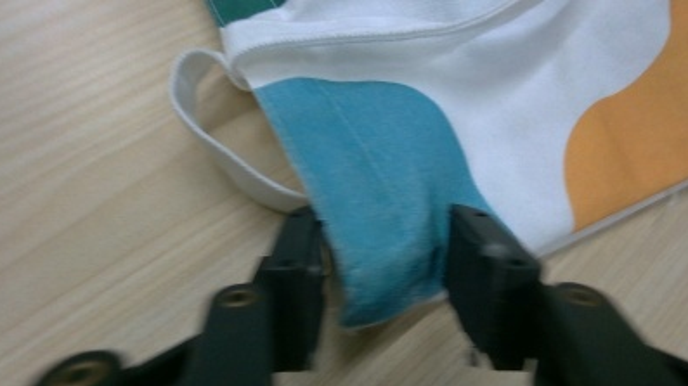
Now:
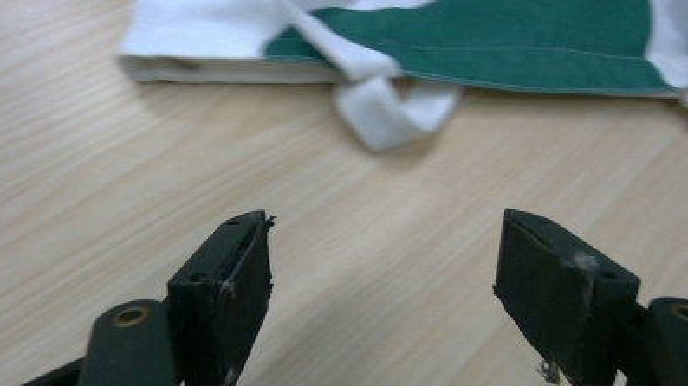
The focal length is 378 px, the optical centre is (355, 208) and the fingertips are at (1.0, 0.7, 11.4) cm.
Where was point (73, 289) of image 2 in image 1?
[68, 340]
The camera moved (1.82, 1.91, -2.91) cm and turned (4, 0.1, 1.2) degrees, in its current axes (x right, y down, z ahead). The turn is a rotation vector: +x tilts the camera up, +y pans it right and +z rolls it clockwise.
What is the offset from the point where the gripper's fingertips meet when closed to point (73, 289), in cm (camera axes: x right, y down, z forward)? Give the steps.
In image 1: (68, 340)
Lens distortion: small
With the camera's turn undone = (68, 340) rotated by (-4, -0.1, -1.2) degrees = (62, 377)
Disparity in y = 377 − 289 = 88 px
Pixels from centre = 377 − 208 = 169 px
Depth = (focal length × move down − pixels from centre × move ahead) ÷ disparity = (378 × 1.91 − 169 × (-2.91)) ÷ 88 = (721.98 − (-491.79)) ÷ 88 = 1213.77 ÷ 88 = 13.8 cm
Right of the camera = (x − centre x) × depth ÷ focal length = (73 − 355) × 13.8 ÷ 378 = -10.3 cm
Down from the camera = (y − centre y) × depth ÷ focal length = (289 − 208) × 13.8 ÷ 378 = 3.0 cm
From the fingertips = (right, down, depth) − fingertips = (-10.3, 3.0, 13.8) − (1.0, 0.7, 11.4) = (-11.3, 2.3, 2.4) cm
If I closed now, would that point be between the fingertips? no
